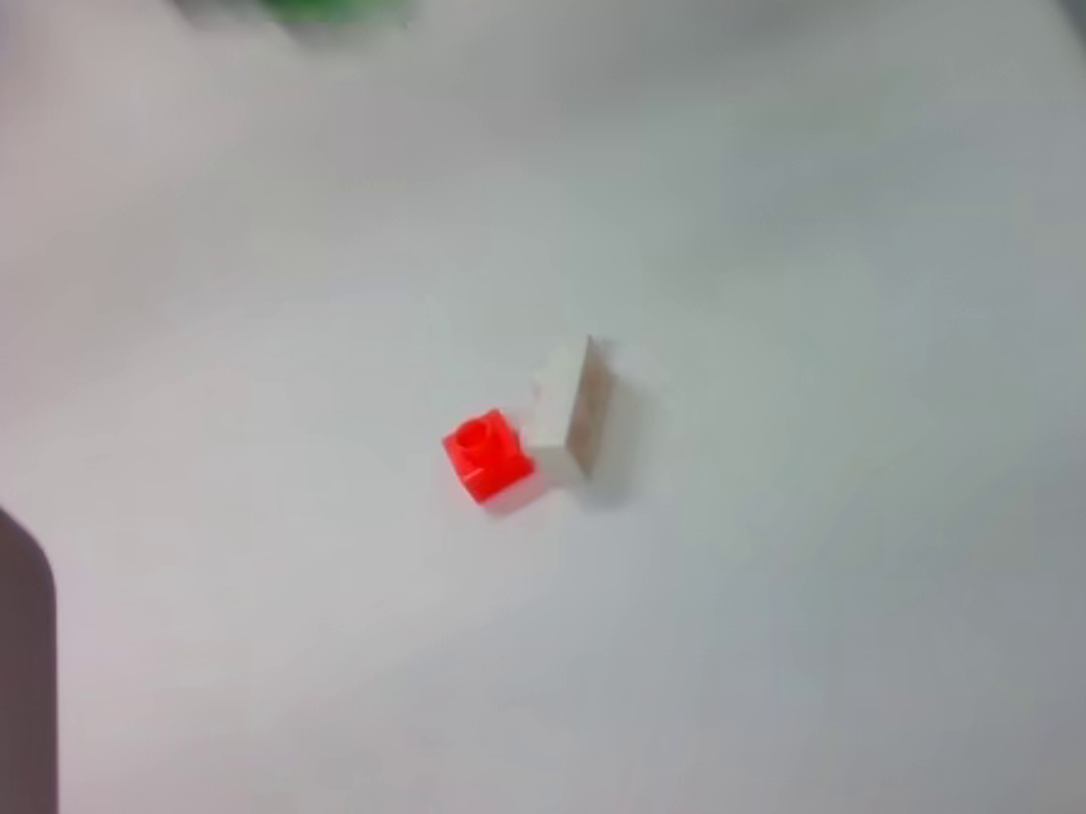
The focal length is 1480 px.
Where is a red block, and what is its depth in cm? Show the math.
Location: (489, 459)
Edge pixels: (467, 422), (506, 487)
Size in pixels = √((506 − 467)² + (487 − 422)²) = 76 px
Actual size ≈ 1.8 cm
Depth = focal length × actual size ÷ size in pixels = 1480 × 1.8 ÷ 76 = 35.1 cm
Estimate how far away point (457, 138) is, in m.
0.425
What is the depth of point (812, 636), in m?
0.299
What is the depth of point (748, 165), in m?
0.385
